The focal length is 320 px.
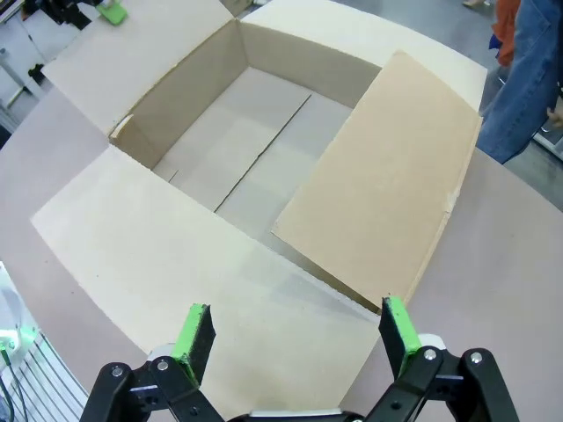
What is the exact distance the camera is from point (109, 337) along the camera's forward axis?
369 millimetres

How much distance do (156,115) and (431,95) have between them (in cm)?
34.8

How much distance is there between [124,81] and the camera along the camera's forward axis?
347 millimetres

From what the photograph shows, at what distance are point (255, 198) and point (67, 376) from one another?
53.1 centimetres

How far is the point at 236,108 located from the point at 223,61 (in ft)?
0.263

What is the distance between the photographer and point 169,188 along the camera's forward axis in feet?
1.060

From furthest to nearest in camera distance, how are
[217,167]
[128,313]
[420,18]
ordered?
[420,18]
[217,167]
[128,313]

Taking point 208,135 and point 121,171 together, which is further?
point 208,135

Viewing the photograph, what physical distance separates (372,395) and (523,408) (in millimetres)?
205

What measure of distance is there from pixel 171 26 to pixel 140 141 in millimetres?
170

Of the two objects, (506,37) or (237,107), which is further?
(506,37)

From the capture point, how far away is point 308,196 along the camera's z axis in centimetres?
24.9

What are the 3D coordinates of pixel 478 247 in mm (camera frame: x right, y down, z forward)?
(246, 37, 346)

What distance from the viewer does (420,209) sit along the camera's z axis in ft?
0.845

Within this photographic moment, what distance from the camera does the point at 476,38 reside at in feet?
5.122

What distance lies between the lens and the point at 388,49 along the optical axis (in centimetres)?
37.3

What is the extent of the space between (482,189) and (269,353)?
1.143ft

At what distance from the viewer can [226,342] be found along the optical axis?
0.769ft

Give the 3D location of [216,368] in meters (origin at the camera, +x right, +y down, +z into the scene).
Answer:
(-0.050, 0.115, 0.222)

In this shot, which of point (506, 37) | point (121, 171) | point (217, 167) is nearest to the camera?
point (121, 171)

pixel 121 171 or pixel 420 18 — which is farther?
pixel 420 18

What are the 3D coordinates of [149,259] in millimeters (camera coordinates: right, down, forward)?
(-123, 39, 276)

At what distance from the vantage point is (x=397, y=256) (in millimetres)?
245
